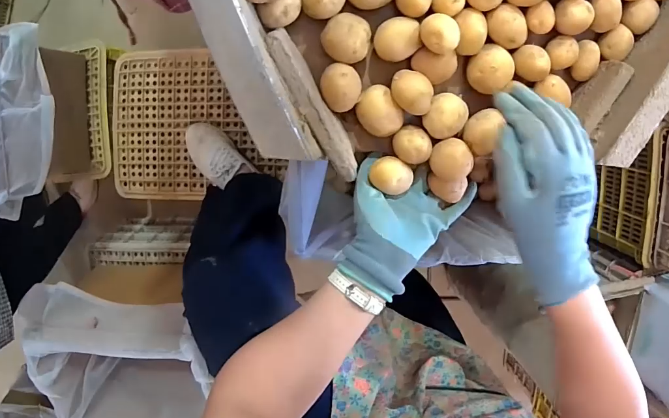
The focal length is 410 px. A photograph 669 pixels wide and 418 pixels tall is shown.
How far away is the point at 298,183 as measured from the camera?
0.542 m

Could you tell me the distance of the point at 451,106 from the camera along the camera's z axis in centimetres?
38.9

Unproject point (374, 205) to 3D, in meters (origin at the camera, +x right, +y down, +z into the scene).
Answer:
(0.043, -0.004, 0.431)

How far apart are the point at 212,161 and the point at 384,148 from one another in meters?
0.545

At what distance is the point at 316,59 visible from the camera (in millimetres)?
388

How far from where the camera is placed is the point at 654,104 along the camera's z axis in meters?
0.302

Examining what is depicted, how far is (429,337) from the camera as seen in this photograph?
0.791 m

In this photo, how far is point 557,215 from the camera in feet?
0.911

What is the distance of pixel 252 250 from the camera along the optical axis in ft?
1.641

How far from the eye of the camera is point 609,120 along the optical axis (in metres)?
0.347

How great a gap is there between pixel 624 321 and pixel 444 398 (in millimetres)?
512

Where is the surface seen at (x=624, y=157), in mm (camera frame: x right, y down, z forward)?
(291, -49, 329)

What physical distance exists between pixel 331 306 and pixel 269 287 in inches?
3.74

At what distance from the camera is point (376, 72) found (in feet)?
1.359

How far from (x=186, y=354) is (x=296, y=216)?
31.6cm

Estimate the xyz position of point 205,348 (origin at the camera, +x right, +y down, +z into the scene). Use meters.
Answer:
(-0.161, 0.166, 0.452)

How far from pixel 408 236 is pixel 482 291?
2.045 feet
